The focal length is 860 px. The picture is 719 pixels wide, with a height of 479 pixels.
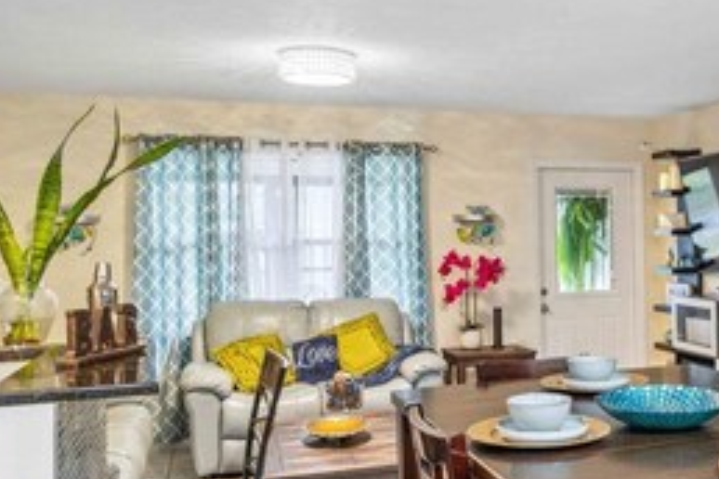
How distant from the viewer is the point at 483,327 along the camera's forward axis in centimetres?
657

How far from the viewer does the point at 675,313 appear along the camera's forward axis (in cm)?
579

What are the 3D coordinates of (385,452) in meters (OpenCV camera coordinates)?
(0.13, 0.91, 3.69)

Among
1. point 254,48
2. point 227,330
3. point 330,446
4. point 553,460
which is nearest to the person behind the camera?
point 553,460

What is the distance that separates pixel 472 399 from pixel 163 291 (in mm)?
4140

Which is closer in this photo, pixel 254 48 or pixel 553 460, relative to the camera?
pixel 553 460

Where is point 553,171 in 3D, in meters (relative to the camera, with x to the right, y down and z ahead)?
(1.60, -0.56, 6.86)

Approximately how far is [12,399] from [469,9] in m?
2.48

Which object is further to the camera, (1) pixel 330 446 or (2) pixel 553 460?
(1) pixel 330 446

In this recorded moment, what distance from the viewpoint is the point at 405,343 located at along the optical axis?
608 centimetres

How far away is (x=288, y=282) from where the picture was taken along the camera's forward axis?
21.1 ft

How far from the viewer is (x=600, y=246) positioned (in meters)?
6.96

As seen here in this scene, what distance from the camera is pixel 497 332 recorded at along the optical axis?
20.7ft

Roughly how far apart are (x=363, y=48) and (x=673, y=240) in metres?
3.04

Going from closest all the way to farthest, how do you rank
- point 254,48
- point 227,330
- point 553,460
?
point 553,460 → point 254,48 → point 227,330

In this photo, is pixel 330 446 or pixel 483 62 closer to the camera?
pixel 330 446

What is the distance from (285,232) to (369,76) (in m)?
1.59

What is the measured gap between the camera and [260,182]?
6.44 metres

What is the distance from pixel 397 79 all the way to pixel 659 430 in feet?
12.5

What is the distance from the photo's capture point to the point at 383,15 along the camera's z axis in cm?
387

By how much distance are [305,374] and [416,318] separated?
45.6 inches

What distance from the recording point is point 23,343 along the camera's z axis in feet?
9.68

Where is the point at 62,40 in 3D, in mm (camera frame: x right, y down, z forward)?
(-1367, -957, 4596)
